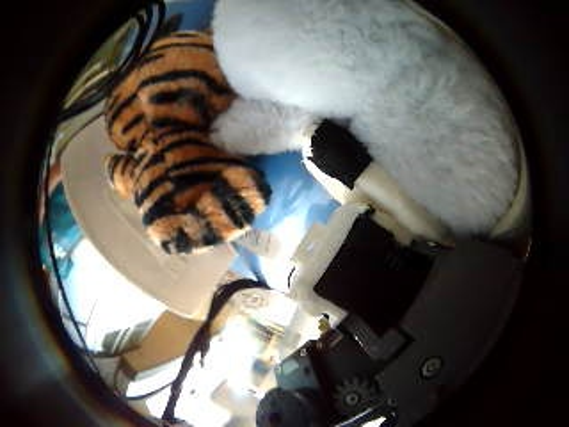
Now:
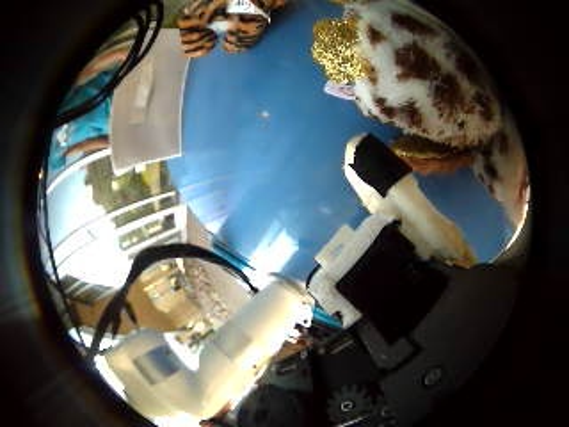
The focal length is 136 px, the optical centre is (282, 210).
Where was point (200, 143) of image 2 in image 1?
hidden
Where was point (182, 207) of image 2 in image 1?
hidden
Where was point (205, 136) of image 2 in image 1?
hidden
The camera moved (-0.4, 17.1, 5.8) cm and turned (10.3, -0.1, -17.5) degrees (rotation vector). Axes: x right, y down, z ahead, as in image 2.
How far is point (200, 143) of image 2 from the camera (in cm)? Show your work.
Match in image 1: hidden, so can't triangulate
Depth by eye ~ 18.6 cm
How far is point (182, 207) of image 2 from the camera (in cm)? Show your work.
Match in image 1: hidden, so can't triangulate
Depth by eye ~ 249.9 cm
